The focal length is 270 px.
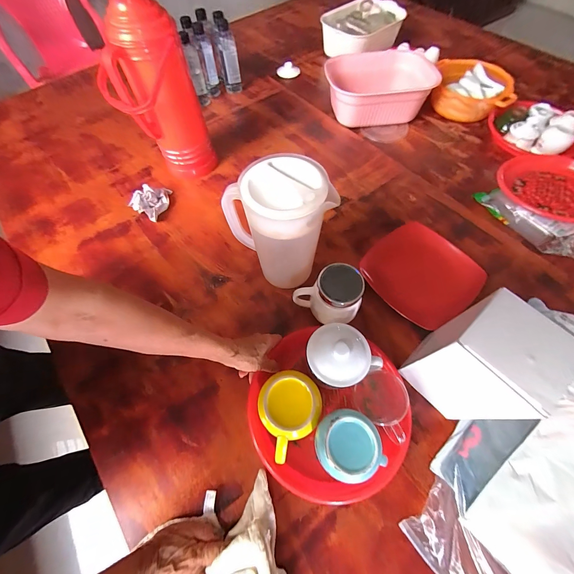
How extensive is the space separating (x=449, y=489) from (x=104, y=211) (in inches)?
35.31

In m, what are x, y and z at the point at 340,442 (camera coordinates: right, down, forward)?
(0.067, 0.195, 0.336)

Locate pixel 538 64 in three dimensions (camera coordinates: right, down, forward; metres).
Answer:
(0.900, -0.797, 0.958)

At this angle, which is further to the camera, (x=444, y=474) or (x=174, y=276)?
(x=174, y=276)

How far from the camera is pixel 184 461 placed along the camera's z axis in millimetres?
427

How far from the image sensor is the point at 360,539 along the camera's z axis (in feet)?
1.247

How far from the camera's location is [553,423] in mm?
406

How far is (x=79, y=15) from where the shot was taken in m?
1.358

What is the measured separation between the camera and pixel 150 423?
0.451m

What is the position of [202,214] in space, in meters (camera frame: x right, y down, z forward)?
(-0.205, -0.176, 0.648)

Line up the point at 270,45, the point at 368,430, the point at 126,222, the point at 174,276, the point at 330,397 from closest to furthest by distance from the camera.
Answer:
the point at 368,430 → the point at 330,397 → the point at 174,276 → the point at 126,222 → the point at 270,45

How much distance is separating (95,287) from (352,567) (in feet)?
1.619

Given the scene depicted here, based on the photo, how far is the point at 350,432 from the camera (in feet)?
1.118

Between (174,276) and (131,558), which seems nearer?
(131,558)

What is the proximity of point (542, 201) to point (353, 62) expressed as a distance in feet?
2.233

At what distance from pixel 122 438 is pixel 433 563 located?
1.621 feet

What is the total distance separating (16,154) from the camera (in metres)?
0.788

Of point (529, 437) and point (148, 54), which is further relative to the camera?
point (148, 54)

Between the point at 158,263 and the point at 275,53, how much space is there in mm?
1059

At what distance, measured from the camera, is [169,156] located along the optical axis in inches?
26.14

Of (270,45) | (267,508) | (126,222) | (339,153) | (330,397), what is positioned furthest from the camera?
(270,45)

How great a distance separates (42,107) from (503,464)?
1525mm

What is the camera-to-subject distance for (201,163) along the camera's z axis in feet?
2.272
